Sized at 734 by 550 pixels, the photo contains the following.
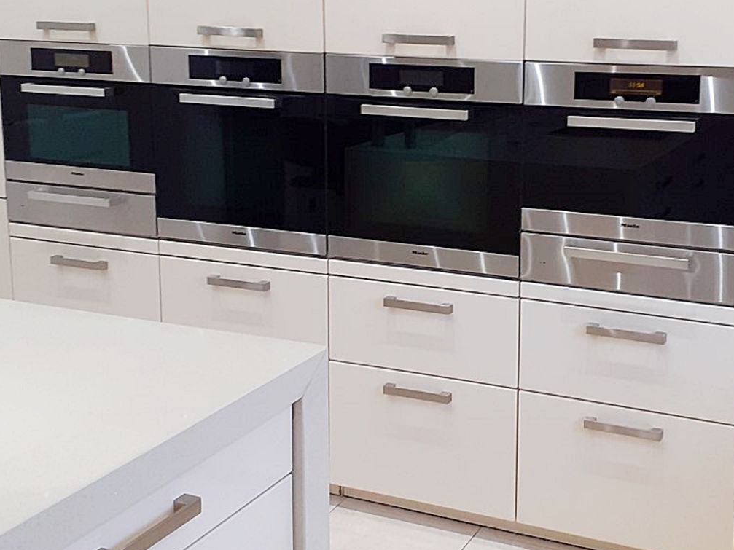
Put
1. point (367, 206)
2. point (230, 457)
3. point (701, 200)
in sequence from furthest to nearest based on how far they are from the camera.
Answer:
point (367, 206)
point (701, 200)
point (230, 457)

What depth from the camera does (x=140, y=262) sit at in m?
3.40

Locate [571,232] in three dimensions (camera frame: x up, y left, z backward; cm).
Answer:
(11, -53, -276)

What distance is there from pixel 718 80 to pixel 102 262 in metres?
1.96

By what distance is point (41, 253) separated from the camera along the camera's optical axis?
11.7ft

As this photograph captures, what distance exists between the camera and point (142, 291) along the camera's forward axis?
3.42 metres

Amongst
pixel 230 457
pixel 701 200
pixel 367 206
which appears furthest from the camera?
pixel 367 206

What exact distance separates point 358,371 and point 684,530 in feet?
3.26

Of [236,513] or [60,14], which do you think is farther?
[60,14]

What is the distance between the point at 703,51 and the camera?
248 cm

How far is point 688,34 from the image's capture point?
2.48 metres

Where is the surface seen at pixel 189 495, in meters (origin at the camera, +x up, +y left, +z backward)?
(-0.30, 0.24, -1.52)

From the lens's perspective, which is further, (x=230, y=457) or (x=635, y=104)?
(x=635, y=104)

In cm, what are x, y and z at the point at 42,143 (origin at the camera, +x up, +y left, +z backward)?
(42, 102, -347)

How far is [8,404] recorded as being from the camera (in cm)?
157

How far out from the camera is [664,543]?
281 centimetres

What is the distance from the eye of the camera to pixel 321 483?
1.81 meters

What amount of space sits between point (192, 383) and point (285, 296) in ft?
5.09

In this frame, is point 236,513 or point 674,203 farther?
point 674,203

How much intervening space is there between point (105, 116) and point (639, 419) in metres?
1.83

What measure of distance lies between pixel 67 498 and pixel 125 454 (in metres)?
0.12

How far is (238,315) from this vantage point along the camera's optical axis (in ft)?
10.8

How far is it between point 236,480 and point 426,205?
1443 millimetres
